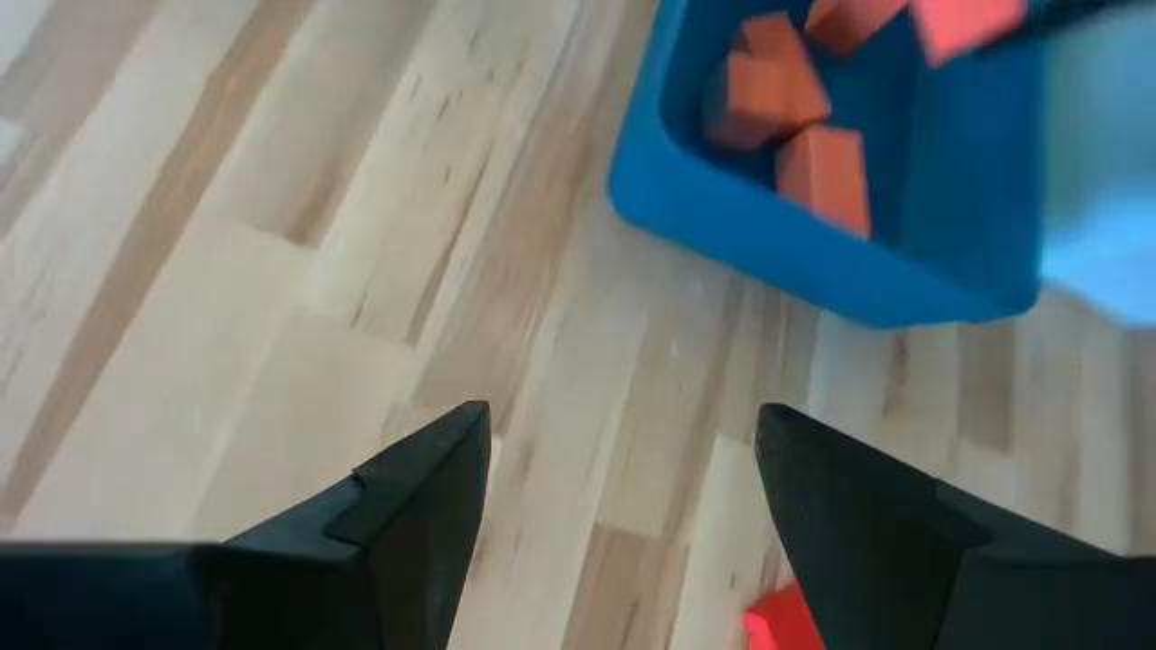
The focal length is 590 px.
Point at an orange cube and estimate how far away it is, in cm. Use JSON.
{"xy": [958, 26], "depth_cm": 19.5}
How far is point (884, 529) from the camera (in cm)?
7.0
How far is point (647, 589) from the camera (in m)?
0.23
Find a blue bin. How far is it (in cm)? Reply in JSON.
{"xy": [945, 197], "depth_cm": 30.4}
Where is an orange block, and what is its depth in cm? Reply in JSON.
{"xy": [820, 172], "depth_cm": 27.1}
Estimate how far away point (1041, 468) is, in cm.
31.5
